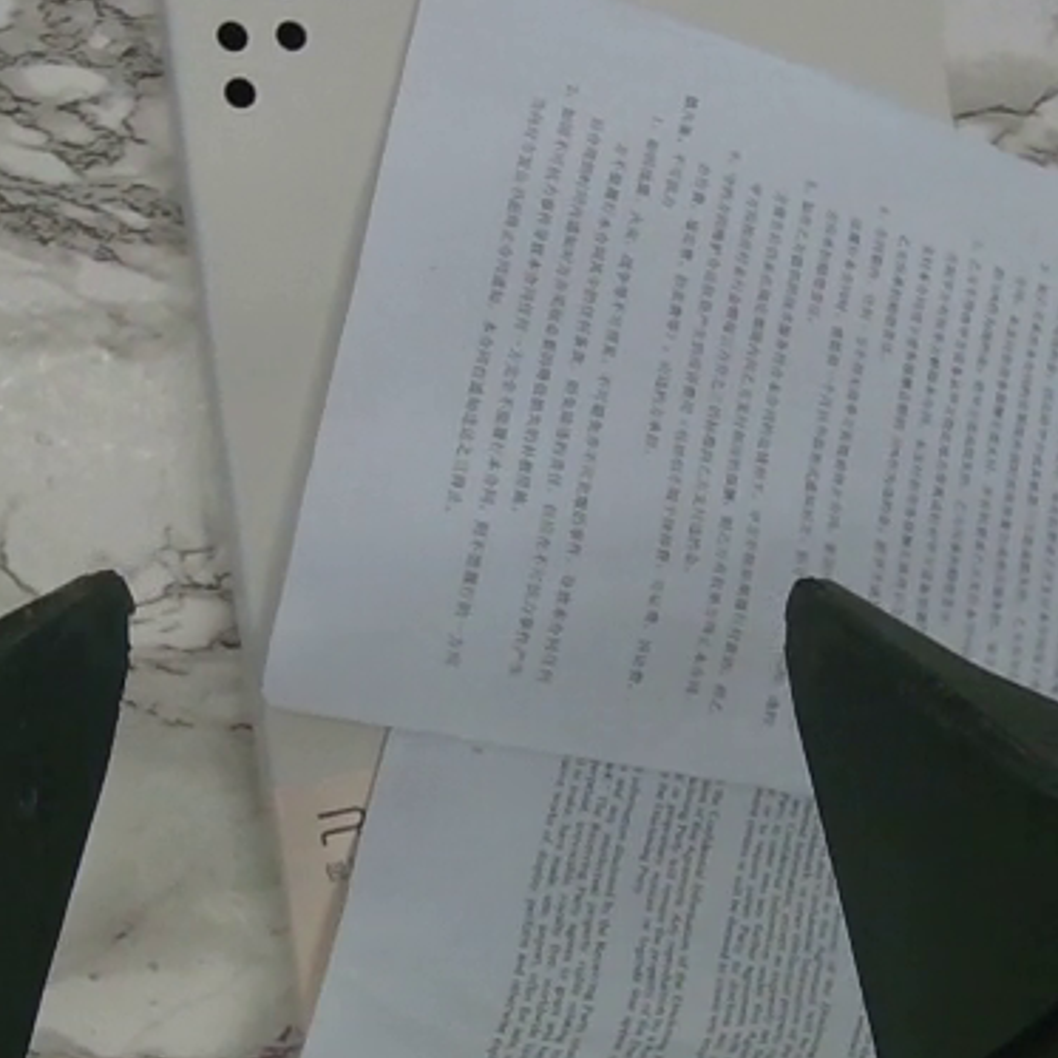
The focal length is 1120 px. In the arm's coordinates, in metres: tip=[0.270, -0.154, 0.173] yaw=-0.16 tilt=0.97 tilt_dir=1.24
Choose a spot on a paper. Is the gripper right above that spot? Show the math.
Paper: at (707, 327)
Where the gripper would land: (345, 575)
Gap right in the image ≈ 0.104 m
Gap up in the image ≈ 0.070 m
Image right, in the arm's axes = (cos(yaw), sin(yaw)) = (cos(-0.16), sin(-0.16)) = (0.987, -0.159)
Image up, in the arm's axes = (-sin(yaw), cos(yaw)) = (0.159, 0.987)
Move = gap right · image right + gap up · image up = 0.104 · (0.987, -0.159) + 0.070 · (0.159, 0.987) = (0.114, 0.053) m
Target = tip + move = (0.270, -0.154) + (0.114, 0.053) = (0.384, -0.101) m
Length of the move = √(0.114² + 0.053²) = 0.126 m
Lined up (within 0.02 m)? 0.126 ≥ 0.02, so no
